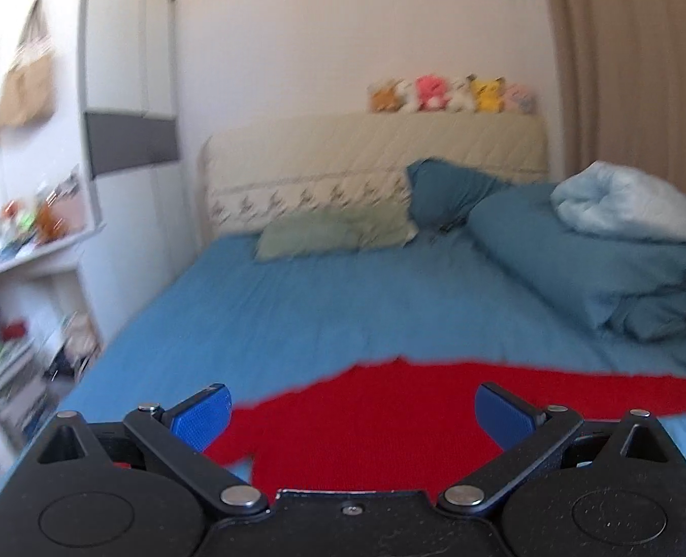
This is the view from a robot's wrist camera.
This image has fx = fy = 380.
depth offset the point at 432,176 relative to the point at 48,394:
0.68 m
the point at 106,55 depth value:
1.11 m
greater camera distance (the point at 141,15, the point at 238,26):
the point at 238,26
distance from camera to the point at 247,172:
1.86 m
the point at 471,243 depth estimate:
1.41 m
